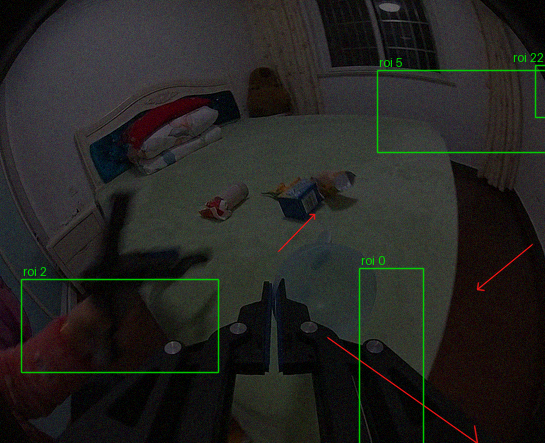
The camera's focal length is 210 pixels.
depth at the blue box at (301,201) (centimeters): 37.1
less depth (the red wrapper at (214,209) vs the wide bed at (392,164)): red wrapper
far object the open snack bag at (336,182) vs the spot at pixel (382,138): spot at pixel (382,138)
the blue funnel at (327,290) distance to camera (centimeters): 14.4
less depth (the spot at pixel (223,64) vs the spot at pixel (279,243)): spot at pixel (279,243)
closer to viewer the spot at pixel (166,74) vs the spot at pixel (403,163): spot at pixel (403,163)
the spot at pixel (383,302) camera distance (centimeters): 22.9
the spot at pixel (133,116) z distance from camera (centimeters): 130.3
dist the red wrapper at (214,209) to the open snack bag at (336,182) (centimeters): 25.6
